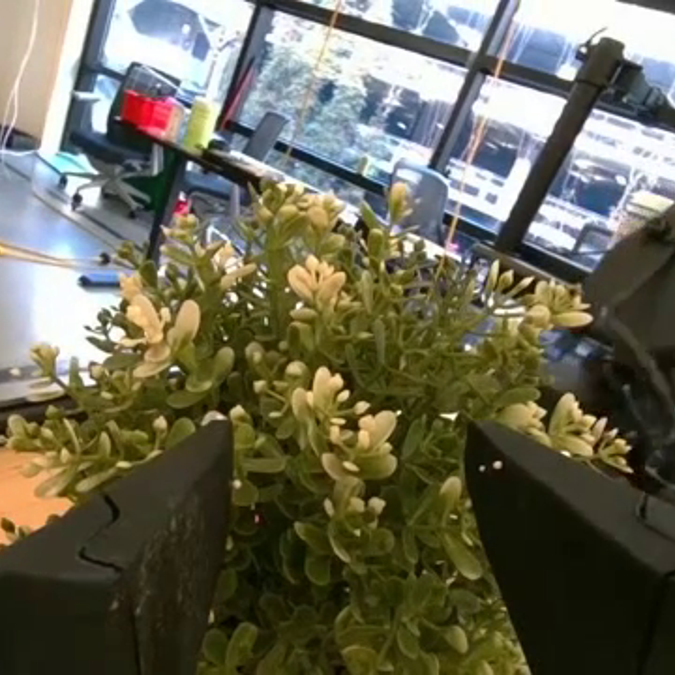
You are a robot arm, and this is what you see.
Estimate how much forward motion is left before the fingertips draw even with the plant @ (x=336, y=340). Use a full sentence.
Answer:
In the gripper's forward direction, the gap from the tips to the plant @ (x=336, y=340) measures 36 mm.
